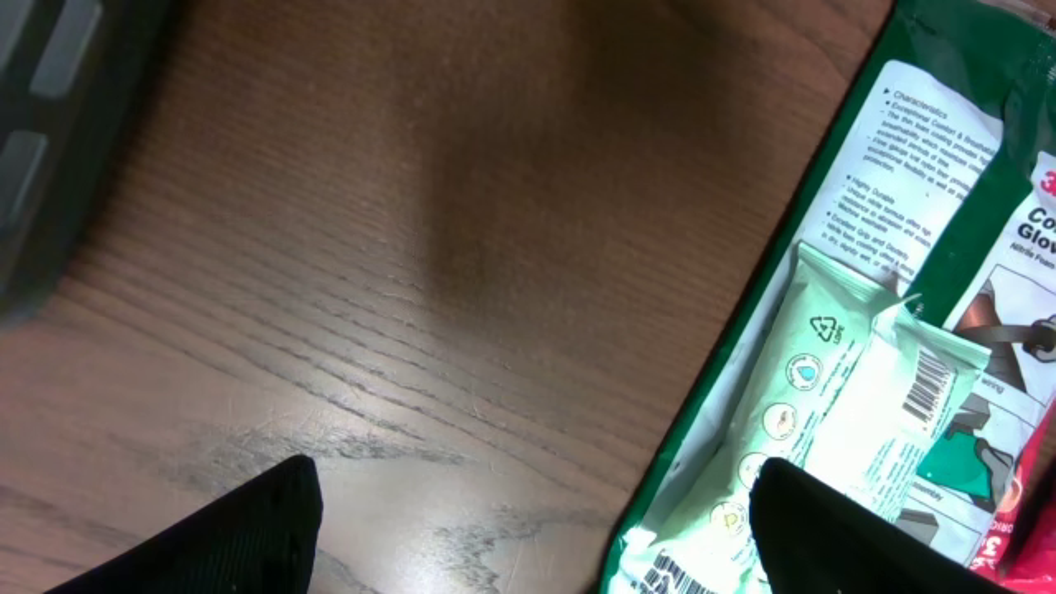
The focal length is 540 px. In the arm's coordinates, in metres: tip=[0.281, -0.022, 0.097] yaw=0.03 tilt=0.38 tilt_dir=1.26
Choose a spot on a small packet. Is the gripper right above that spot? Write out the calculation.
Small packet: at (863, 373)
Going straight down, the gripper lands at: (491, 358)
Gap right in the picture ~ 0.128 m
Gap up in the picture ~ 0.000 m
Picture right, in the arm's axes = (cos(yaw), sin(yaw)) = (cos(0.03), sin(0.03)) = (1.000, 0.030)
Picture up, in the arm's axes = (-sin(yaw), cos(yaw)) = (-0.030, 1.000)
Move = gap right * picture right + gap up * picture up = 0.128 * (1.000, 0.030) + 0.000 * (-0.030, 1.000) = (0.128, 0.004) m
Goal = tip + move = (0.281, -0.022) + (0.128, 0.004) = (0.409, -0.018) m
Distance to move = sqrt(0.128**2 + 0.004**2) = 0.128 m
Lined up (within 0.02 m)? 0.128 >= 0.02, so no
